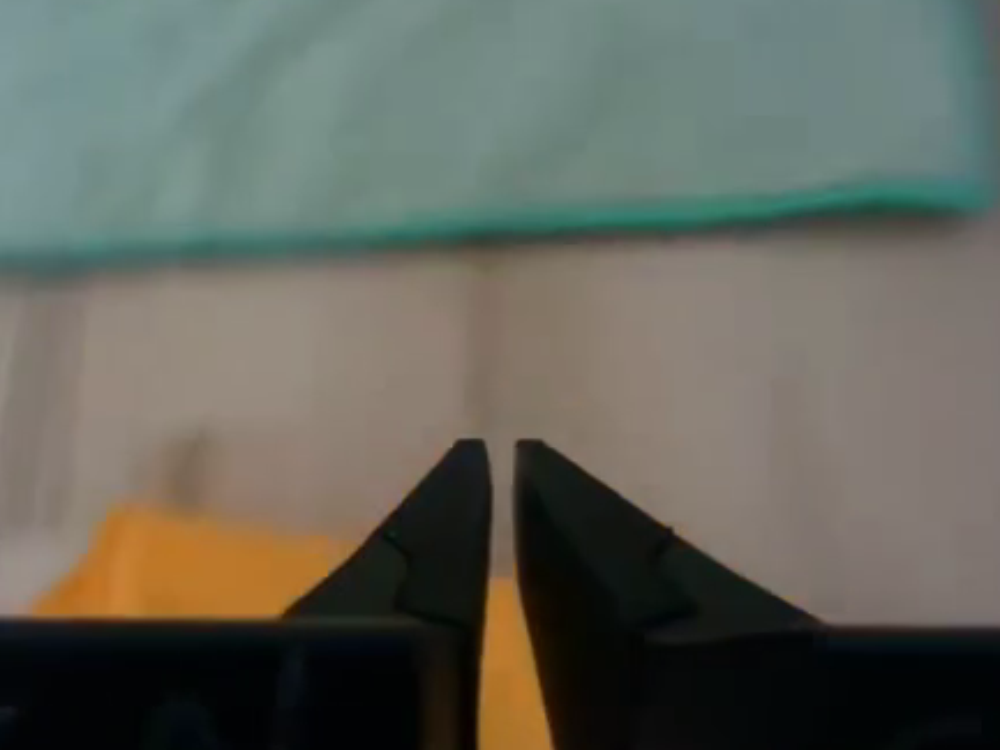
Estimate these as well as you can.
Quick one: gripper-relative move to the pale green towel at pixel <56, 95>, all three components?
13.6 cm to the left, then 5.2 cm up, then 15.7 cm forward
how much the gripper must go left-right, up-down and front-back for touching the teal hem at pixel <950, 195>?
10.2 cm to the right, then 3.3 cm up, then 7.1 cm forward
